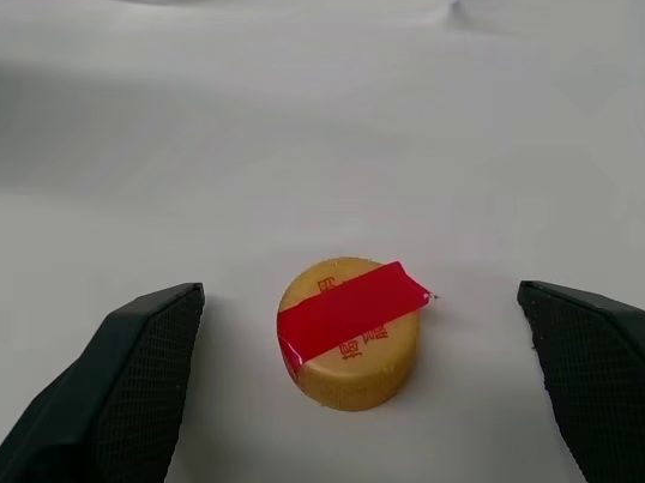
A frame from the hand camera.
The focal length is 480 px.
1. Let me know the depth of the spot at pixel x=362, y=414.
3.6 inches
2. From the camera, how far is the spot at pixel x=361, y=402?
3.5 inches
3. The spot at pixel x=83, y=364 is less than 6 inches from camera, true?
yes
